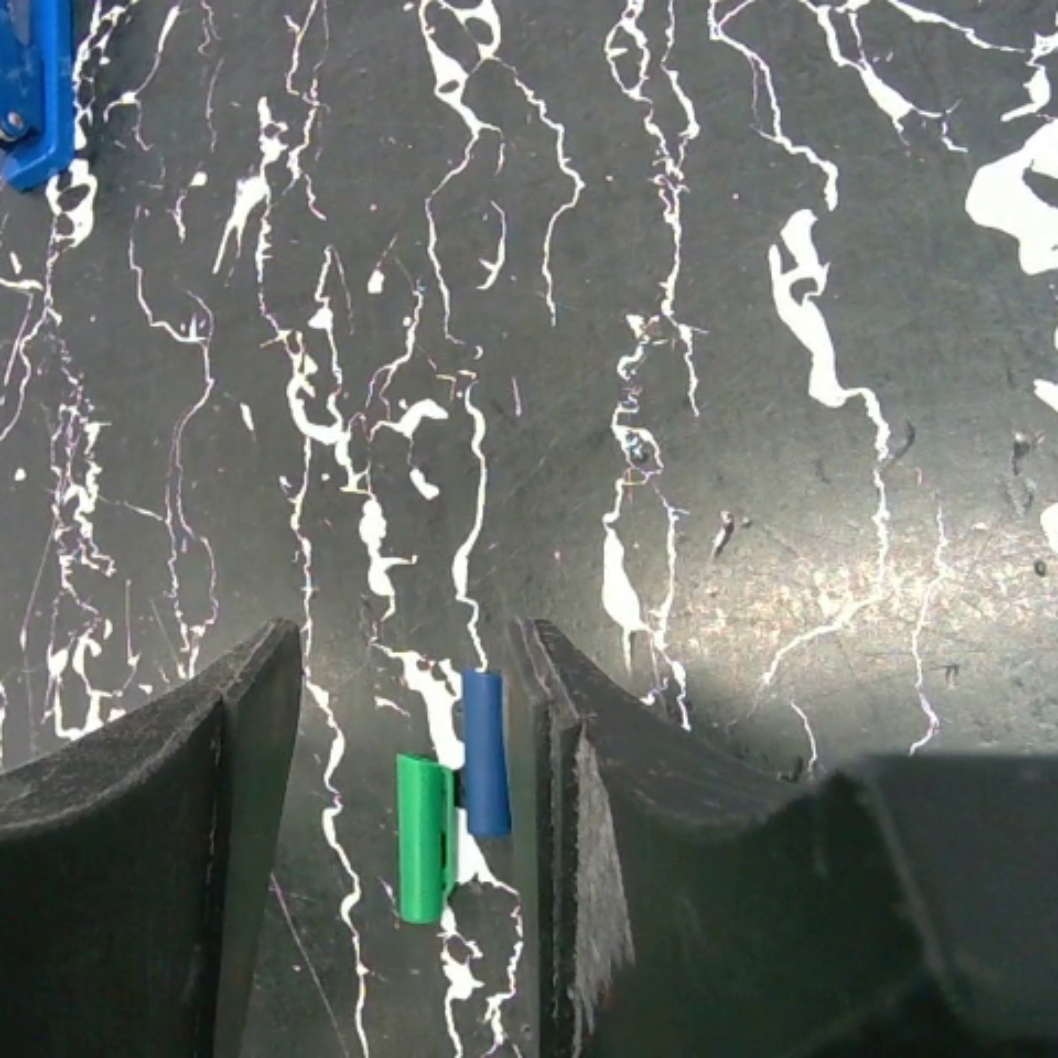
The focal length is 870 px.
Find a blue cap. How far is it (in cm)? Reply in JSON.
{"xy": [486, 752], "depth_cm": 21.7}
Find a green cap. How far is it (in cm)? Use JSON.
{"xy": [426, 838], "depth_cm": 22.2}
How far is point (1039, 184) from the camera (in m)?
0.198
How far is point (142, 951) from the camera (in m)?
0.072
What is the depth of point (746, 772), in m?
0.080
